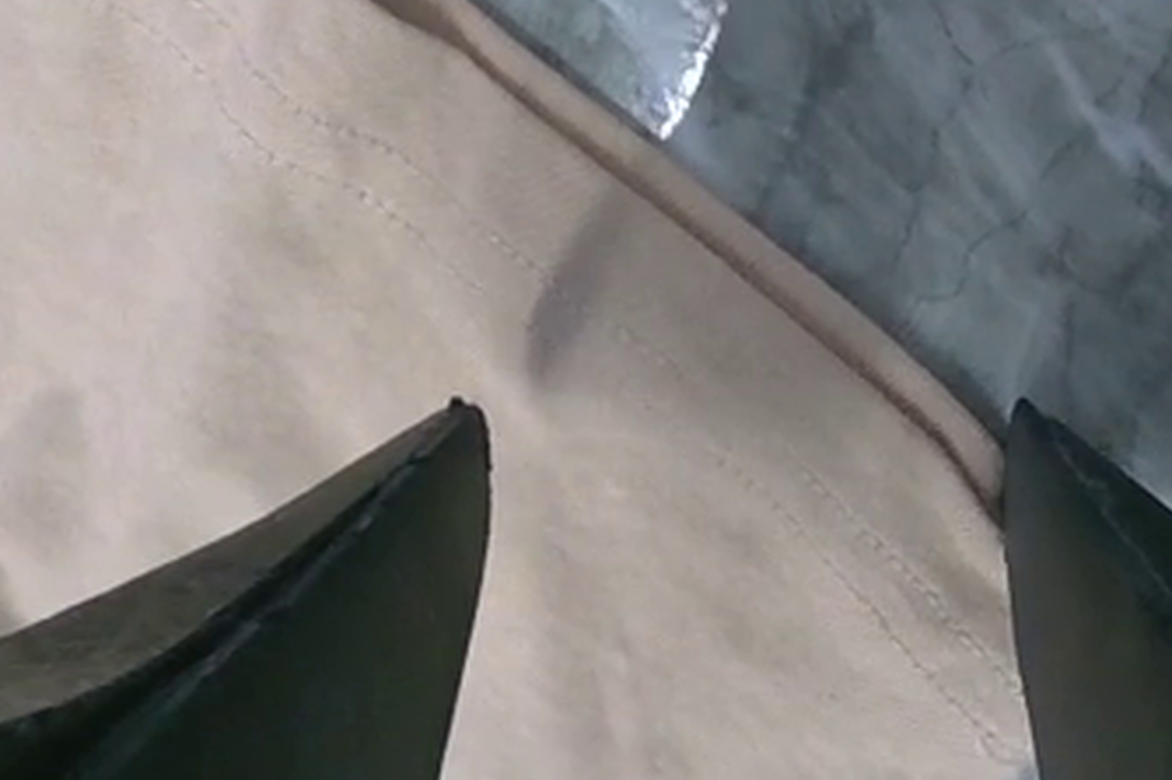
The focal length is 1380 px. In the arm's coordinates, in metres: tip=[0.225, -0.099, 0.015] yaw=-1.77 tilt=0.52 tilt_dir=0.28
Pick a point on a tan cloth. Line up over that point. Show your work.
Tan cloth: at (89, 187)
Going straight down, the gripper lands at: (763, 411)
Error right in the image ≈ -0.085 m
Error up in the image ≈ 0.020 m
Image right, in the arm's axes = (cos(yaw), sin(yaw)) = (cos(-1.77), sin(-1.77)) = (-0.198, -0.980)
Image up, in the arm's axes = (-sin(yaw), cos(yaw)) = (0.980, -0.198)
Move = error right × image right + error up × image up = -0.085 × (-0.198, -0.980) + 0.020 × (0.980, -0.198) = (0.036, 0.079) m
Goal = tip + move = (0.225, -0.099) + (0.036, 0.079) = (0.261, -0.020) m
Distance to move = √(0.036² + 0.079²) = 0.087 m
Lined up to begin with (within 0.02 m)? 0.087 ≥ 0.02, so no
